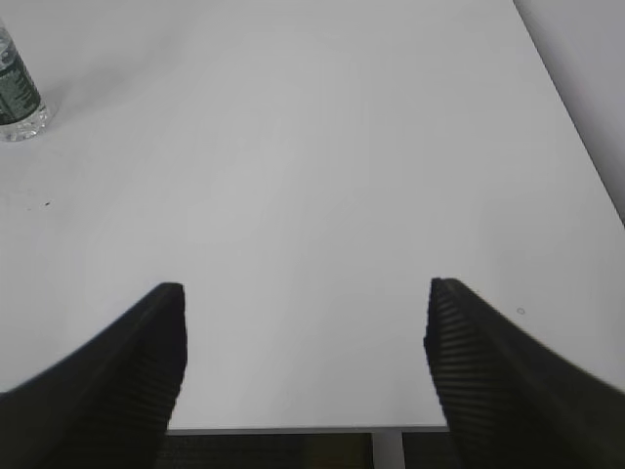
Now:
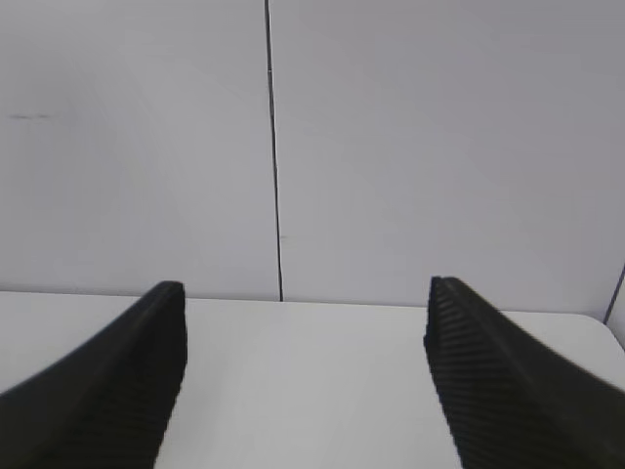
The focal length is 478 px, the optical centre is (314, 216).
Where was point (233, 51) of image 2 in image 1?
out of view
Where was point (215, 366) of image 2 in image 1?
[192, 20]
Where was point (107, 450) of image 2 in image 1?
on the gripper
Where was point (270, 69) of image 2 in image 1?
out of view
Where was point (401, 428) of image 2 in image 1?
[344, 60]
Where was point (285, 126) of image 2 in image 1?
out of view
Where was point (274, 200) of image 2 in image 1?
out of view
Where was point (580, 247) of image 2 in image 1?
out of view
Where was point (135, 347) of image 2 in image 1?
on the gripper
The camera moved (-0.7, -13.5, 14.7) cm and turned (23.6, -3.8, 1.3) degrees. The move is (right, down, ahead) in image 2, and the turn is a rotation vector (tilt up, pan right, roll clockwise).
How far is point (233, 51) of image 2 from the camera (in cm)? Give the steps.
In image 1: out of view, so can't triangulate
Depth ≈ 44.2 cm
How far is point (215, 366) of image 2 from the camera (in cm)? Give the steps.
In image 1: (192, 20)
Lens distortion: small
With the camera's turn undone = (192, 20) rotated by (-23.6, 3.8, -1.3) degrees = (231, 230)
Parallax in y = 230 - 366 = -136 px
Pixels from centre = 230 - 216 = 14 px
Depth = (focal length · move down - pixels from centre · move ahead) / parallax = (478 · (-13.5) - 14 · 14.7) / (-136) = (-6453 - 205.8) / (-136) = -6658.8 / (-136) = 49.0 cm
